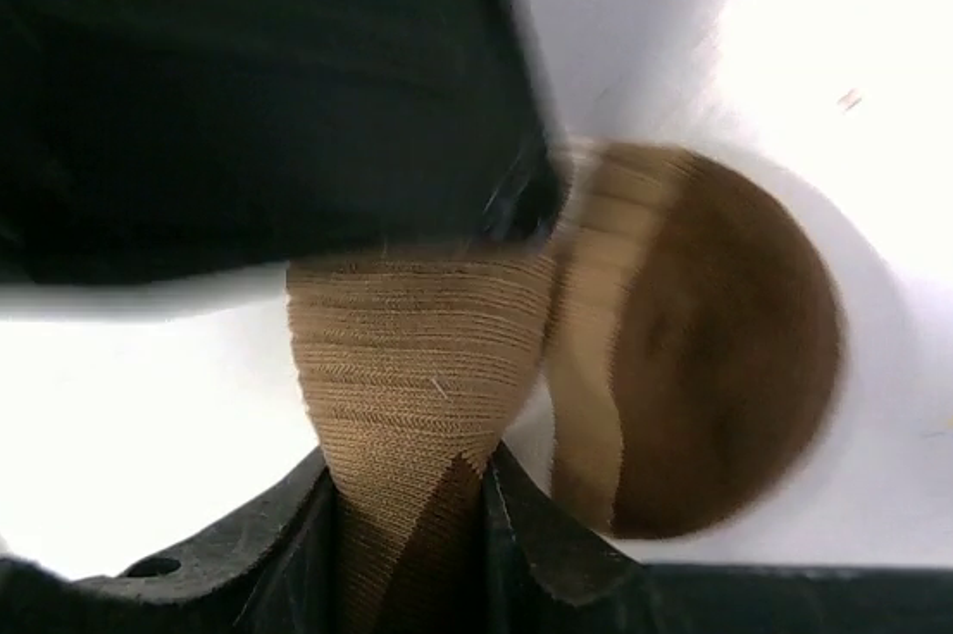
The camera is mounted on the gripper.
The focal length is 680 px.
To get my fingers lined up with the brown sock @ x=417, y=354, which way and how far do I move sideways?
0.2 cm to the right
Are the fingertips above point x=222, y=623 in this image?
yes
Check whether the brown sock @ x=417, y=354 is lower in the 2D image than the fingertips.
no
